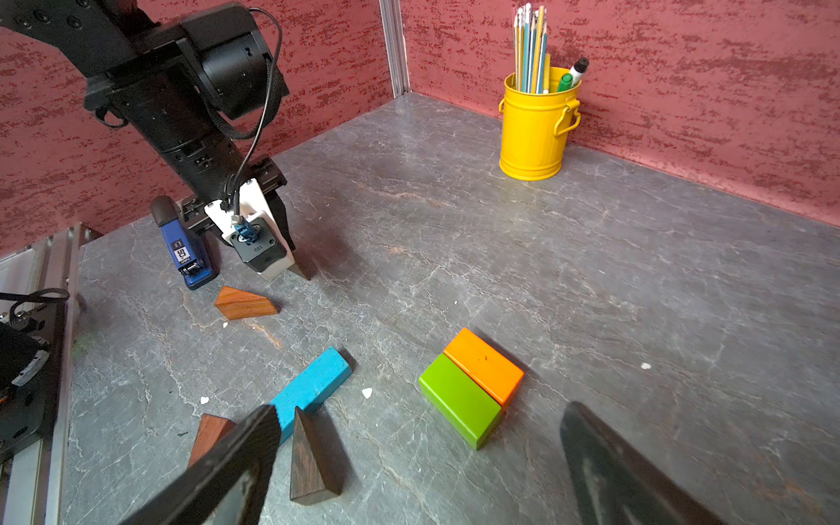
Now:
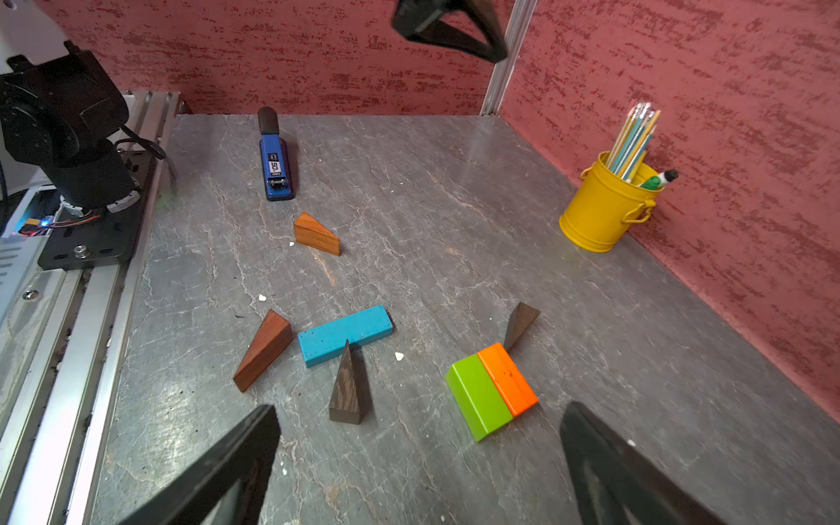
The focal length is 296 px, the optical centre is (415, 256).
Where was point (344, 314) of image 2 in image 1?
[296, 375]
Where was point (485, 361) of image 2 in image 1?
[455, 356]
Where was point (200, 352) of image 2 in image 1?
[146, 497]
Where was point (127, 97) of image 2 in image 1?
[22, 255]
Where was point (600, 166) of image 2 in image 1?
[510, 92]
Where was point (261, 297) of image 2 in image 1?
[203, 399]
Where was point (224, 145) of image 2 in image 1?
[135, 254]
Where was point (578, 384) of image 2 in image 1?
[569, 328]
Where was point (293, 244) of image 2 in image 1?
[227, 324]
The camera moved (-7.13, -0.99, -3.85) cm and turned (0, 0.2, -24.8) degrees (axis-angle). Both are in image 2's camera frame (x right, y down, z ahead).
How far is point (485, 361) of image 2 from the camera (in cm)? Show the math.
In image 1: (455, 356)
Lens distortion: small
Without the rotation = (455, 356) rotated by (0, -0.2, 24.8) degrees = (408, 363)
Shift in x = 408 - 485 = -77 px
Pixels from centre = 408 - 415 = -7 px
Depth = (focal length * move right - pixels from centre * move ahead) / shift = (296 * (-7.13) - (-7) * (-3.85)) / (-77) = (-2110.48 - 26.95) / (-77) = -2137.43 / (-77) = 27.8 cm
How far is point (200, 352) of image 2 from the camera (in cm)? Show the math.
In image 1: (146, 497)
Lens distortion: small, but non-square pixels can throw off triangulation
Depth by eye ≈ 27.1 cm
